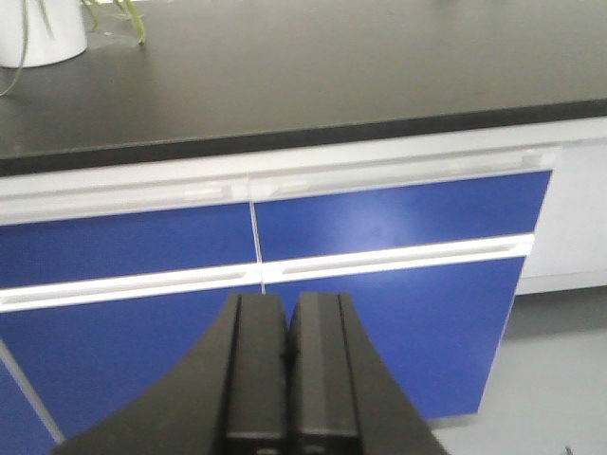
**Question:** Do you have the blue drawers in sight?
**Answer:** Yes

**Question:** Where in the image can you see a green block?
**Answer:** Green block not found

